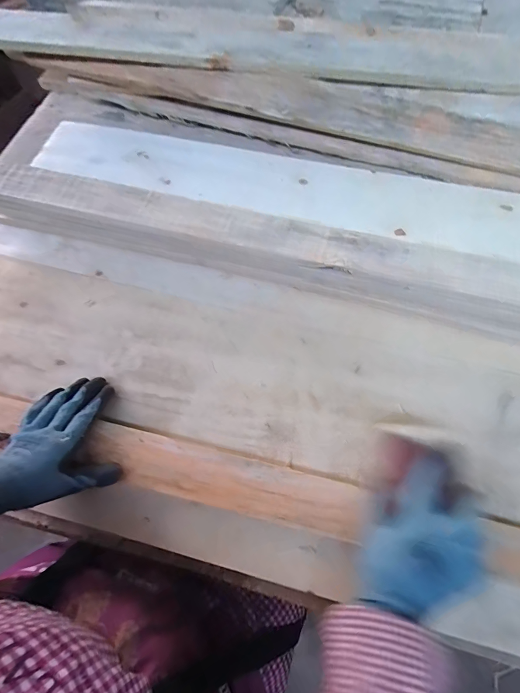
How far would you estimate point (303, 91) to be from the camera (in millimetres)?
563

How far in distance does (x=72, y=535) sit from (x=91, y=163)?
586 millimetres

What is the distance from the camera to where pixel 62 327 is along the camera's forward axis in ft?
1.593

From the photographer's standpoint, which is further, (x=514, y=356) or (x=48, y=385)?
(x=48, y=385)

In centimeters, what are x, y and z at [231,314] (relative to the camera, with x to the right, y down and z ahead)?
(-3.5, -3.7, 47.3)

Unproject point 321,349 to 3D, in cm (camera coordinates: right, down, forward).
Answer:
(8.6, 1.0, 43.3)

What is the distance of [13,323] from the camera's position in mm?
499

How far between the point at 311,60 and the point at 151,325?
46.9 centimetres

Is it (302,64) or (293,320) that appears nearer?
(293,320)

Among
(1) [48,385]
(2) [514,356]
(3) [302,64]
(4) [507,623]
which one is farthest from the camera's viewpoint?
(3) [302,64]

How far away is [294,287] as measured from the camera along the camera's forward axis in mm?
456

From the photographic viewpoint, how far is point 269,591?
0.331m

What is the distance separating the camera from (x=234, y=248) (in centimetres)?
45.0

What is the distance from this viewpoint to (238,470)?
0.368 metres

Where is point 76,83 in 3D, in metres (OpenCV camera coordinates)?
(-0.310, -0.444, 0.670)

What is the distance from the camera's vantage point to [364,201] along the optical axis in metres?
0.542

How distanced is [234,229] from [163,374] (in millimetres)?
209

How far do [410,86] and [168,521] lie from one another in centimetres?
70.4

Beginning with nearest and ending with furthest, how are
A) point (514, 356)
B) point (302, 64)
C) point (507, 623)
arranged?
point (507, 623) → point (514, 356) → point (302, 64)

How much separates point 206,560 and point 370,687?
0.645 ft

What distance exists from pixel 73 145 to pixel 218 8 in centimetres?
50.7

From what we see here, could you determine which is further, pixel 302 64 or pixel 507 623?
pixel 302 64

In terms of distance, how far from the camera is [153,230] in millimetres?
466
